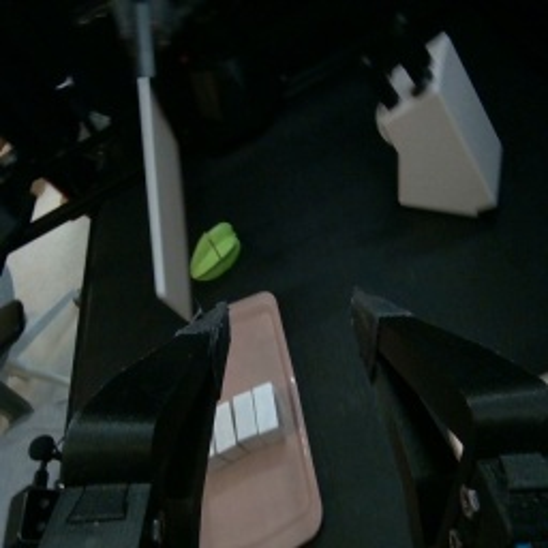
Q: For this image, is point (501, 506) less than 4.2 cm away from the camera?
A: no
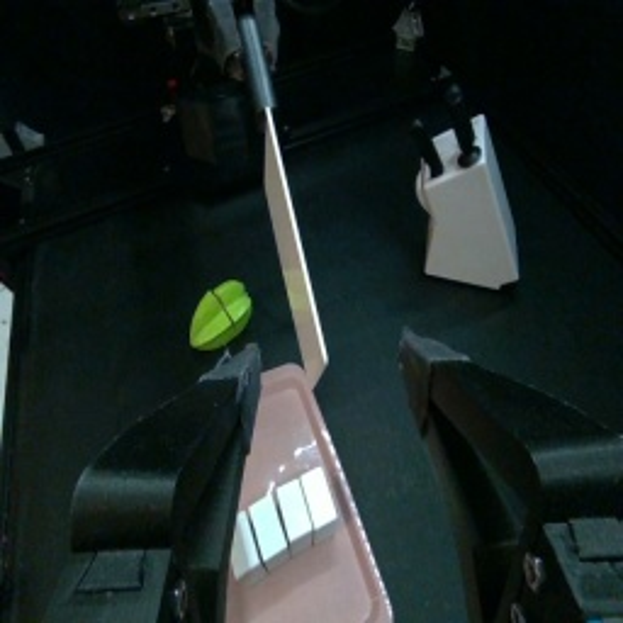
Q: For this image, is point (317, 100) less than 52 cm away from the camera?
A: no
